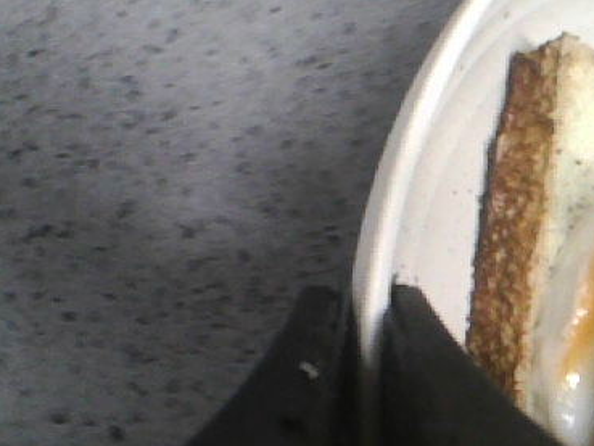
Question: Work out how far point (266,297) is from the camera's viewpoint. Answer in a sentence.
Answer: The range from the camera to point (266,297) is 16.7 cm.

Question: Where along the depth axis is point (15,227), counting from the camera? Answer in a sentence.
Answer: From the viewpoint of this photo, point (15,227) is 14.9 cm away.

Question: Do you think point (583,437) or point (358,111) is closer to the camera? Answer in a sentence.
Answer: Looking at point (583,437) and point (358,111), the camera sits closer to point (583,437).

